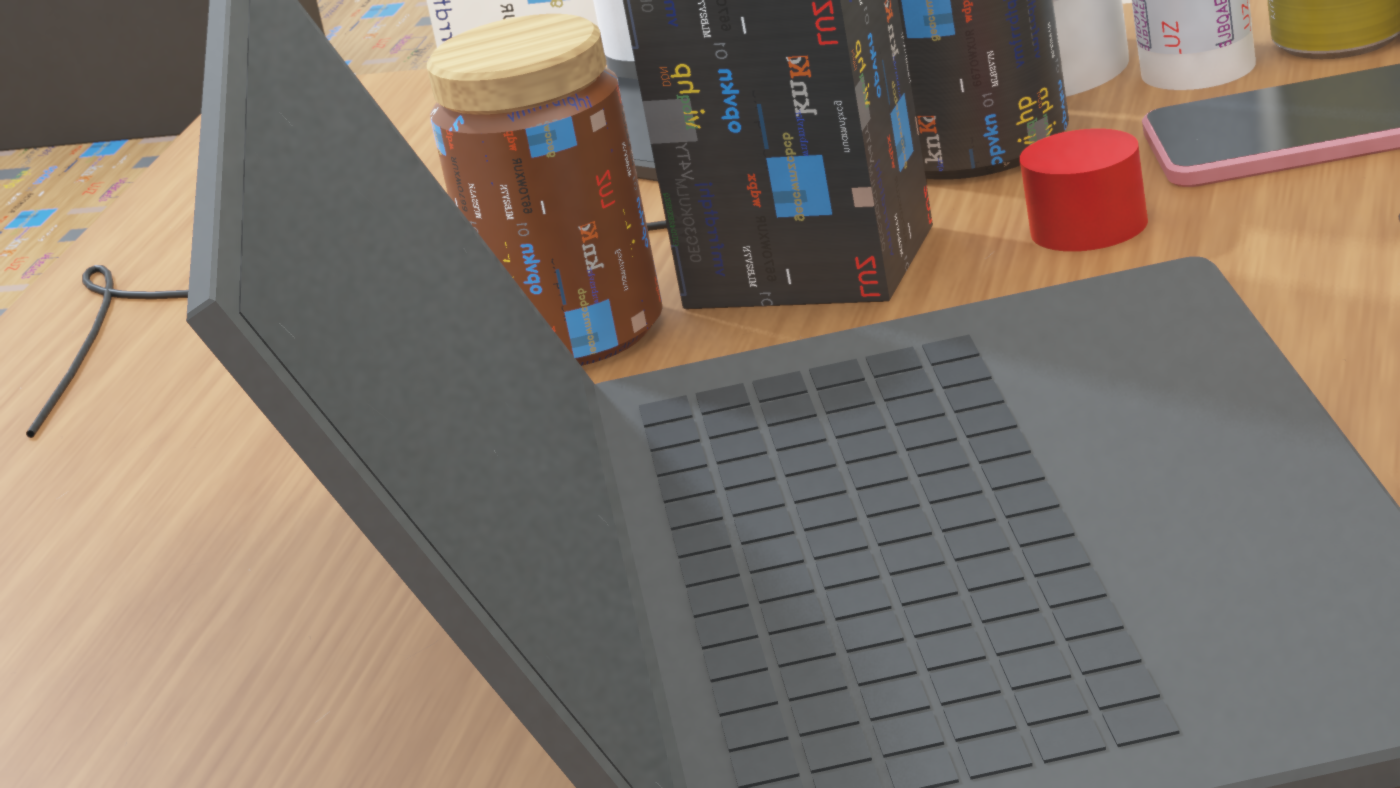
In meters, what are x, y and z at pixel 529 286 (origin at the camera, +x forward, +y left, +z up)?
(1.072, 0.059, 0.037)

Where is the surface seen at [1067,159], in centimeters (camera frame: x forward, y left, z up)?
(110.4, -13.0, 8.3)

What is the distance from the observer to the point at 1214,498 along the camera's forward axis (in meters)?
0.895

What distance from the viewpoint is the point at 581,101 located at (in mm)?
1055

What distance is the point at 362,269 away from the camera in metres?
0.827

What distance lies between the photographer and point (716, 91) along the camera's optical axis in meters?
1.076

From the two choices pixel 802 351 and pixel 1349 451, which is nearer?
pixel 1349 451

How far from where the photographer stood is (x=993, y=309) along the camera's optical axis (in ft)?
3.419

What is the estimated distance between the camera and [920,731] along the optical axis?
80.7 centimetres

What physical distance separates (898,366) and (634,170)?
13.3 cm

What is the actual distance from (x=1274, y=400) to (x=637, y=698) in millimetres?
244

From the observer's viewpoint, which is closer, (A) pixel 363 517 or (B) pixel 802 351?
(A) pixel 363 517

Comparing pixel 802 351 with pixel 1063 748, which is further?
pixel 802 351

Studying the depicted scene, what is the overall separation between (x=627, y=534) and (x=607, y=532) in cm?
2.9

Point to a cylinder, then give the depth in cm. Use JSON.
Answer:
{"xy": [1084, 189], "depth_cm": 109.3}

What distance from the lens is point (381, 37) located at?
4001mm

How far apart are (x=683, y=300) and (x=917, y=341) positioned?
0.118m

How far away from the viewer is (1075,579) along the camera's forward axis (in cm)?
86.5
